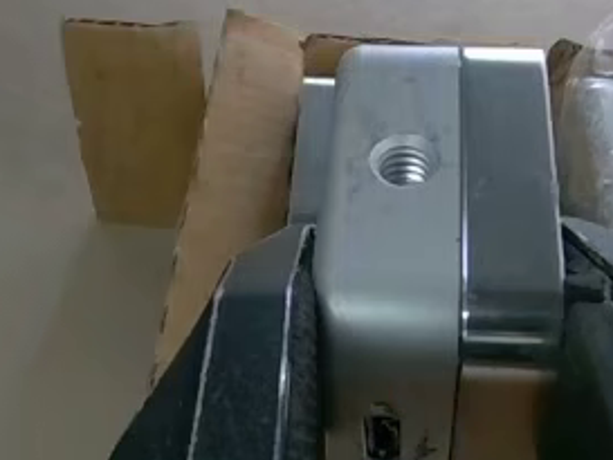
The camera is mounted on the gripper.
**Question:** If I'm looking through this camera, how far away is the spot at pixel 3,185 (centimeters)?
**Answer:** 18.1 centimeters

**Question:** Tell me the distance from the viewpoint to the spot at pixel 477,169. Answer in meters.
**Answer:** 0.086 meters

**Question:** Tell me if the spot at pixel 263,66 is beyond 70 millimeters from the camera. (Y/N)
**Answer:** Y

